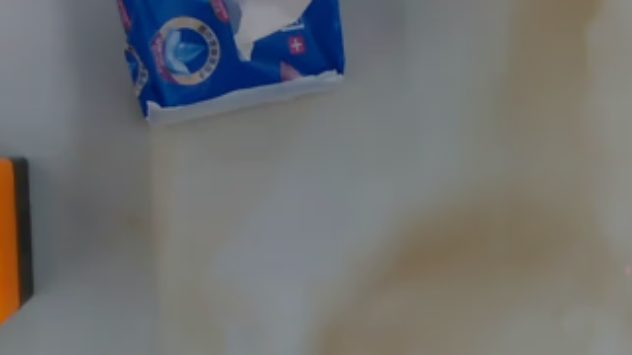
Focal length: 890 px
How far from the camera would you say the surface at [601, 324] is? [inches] 18.0
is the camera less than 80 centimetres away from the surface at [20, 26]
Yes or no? yes
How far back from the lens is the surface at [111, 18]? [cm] 42.7
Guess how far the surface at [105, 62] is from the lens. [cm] 42.7
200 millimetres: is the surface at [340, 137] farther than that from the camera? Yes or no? yes
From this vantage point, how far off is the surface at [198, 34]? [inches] 15.1
